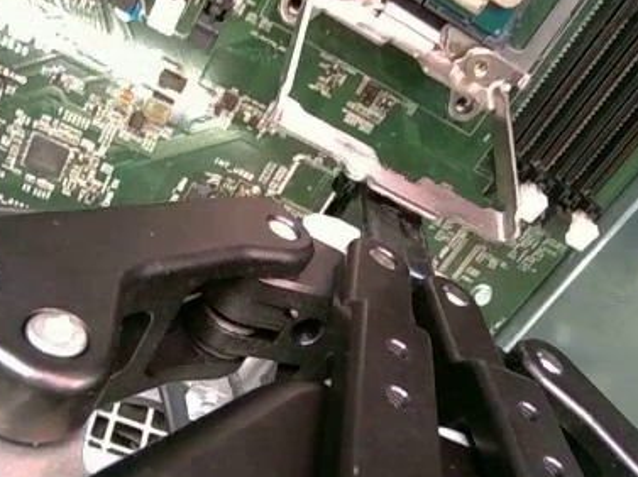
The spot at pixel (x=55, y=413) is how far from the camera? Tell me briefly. 70 mm from the camera.
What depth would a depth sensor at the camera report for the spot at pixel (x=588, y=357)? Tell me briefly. 203 mm, roughly.
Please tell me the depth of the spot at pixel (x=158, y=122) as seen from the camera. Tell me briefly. Estimated at 198 mm.
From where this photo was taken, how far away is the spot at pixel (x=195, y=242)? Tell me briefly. Maybe 101 mm.
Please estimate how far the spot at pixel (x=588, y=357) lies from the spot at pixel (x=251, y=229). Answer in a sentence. They're about 136 mm apart.
